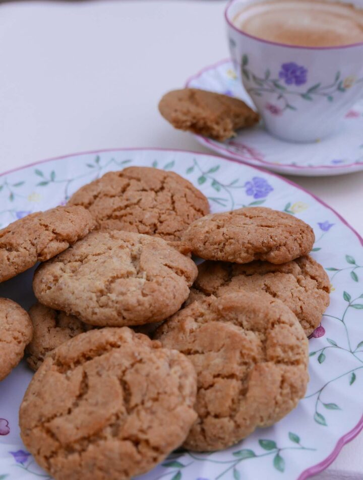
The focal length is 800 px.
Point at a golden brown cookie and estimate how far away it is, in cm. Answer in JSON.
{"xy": [116, 279], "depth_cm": 30.8}
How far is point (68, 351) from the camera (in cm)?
29.6
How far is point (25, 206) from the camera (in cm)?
38.0
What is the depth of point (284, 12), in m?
0.444
